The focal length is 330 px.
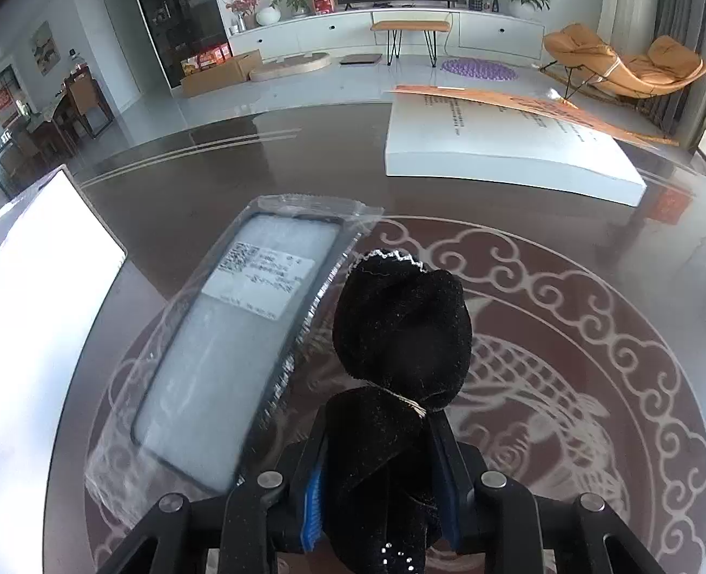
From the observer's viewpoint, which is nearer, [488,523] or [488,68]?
[488,523]

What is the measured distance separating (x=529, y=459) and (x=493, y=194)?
0.16 meters

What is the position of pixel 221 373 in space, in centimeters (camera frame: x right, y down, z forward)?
(-5.9, 3.7, 13.6)

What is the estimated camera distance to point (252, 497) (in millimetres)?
65

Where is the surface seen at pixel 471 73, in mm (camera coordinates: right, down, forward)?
(687, -1356, 1673)

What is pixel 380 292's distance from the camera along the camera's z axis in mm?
111

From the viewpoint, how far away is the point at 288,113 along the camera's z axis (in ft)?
1.05

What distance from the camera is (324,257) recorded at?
164mm

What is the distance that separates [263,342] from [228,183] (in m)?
0.17

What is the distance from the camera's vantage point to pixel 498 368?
13.2 cm

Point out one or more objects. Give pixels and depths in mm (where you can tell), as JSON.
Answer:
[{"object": "orange lounge chair", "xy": [627, 66]}, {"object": "clear plastic bag", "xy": [243, 350]}, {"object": "flat white box", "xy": [508, 149], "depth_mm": 194}, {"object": "long white cabinet", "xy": [337, 28]}, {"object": "black velvet pouch", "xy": [400, 393], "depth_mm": 102}]

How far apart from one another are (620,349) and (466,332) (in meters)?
0.10

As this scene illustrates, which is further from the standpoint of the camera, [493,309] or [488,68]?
[488,68]

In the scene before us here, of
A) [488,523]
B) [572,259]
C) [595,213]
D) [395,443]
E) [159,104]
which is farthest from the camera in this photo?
[159,104]

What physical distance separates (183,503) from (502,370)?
130mm

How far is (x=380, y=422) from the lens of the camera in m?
0.10

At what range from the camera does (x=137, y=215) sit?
0.26 metres

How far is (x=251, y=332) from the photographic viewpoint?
14.5cm
